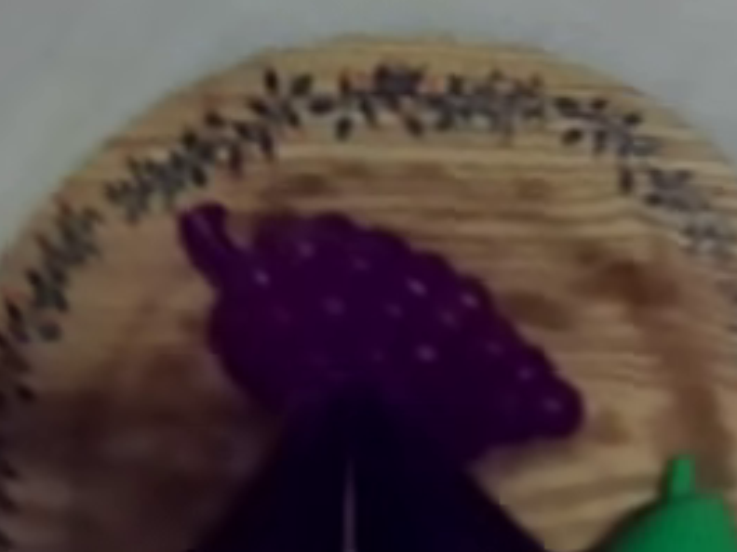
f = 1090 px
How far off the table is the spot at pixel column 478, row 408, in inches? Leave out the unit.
1.6

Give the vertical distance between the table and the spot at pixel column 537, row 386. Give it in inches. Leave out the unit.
1.5

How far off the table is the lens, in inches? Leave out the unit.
14.5

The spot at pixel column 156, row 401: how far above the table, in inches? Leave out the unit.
0.0

